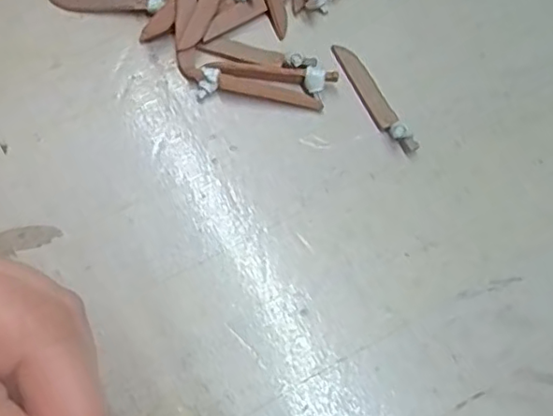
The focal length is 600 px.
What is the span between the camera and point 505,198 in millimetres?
261

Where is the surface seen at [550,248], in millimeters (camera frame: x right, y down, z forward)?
(113, 17, 255)

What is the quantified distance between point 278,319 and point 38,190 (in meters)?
0.11

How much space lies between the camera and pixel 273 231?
249 millimetres

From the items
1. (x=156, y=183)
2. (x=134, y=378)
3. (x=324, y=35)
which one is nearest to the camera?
(x=134, y=378)

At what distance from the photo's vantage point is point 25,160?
0.819 ft

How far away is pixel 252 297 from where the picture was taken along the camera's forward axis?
240 mm

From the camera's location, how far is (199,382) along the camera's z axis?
0.23m

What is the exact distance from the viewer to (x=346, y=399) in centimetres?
23.1

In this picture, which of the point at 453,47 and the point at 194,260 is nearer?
the point at 194,260

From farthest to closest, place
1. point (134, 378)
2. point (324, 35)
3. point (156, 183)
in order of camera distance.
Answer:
1. point (324, 35)
2. point (156, 183)
3. point (134, 378)

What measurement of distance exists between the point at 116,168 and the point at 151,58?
53mm

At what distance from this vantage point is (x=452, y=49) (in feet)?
0.93

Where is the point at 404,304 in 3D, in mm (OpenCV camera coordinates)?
(51, 39, 244)

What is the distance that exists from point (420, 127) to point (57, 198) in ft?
0.52

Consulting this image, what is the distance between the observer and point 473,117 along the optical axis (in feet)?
0.89

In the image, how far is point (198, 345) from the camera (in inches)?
9.18

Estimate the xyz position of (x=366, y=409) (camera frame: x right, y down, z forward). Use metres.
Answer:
(0.034, 0.077, 0.231)

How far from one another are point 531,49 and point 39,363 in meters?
0.25

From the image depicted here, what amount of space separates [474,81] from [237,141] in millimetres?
112

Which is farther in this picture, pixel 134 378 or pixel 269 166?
pixel 269 166

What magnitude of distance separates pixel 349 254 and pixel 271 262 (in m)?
0.03

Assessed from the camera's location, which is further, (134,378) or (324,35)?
(324,35)
